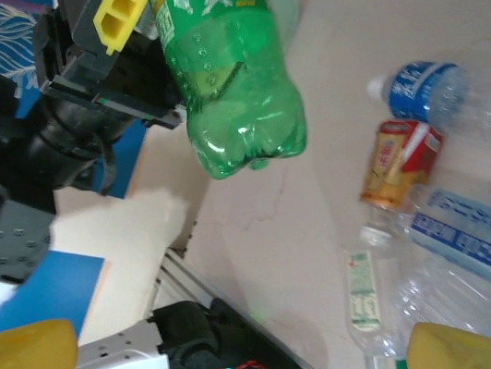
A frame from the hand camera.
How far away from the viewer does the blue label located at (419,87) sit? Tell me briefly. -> Roughly 35.2 centimetres from the viewpoint.
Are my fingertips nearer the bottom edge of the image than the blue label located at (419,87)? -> Yes.
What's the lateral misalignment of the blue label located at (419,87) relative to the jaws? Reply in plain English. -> Roughly 17.4 centimetres to the right for the blue label located at (419,87).
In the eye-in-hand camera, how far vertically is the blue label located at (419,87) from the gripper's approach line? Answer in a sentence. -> You need 2.0 centimetres up.
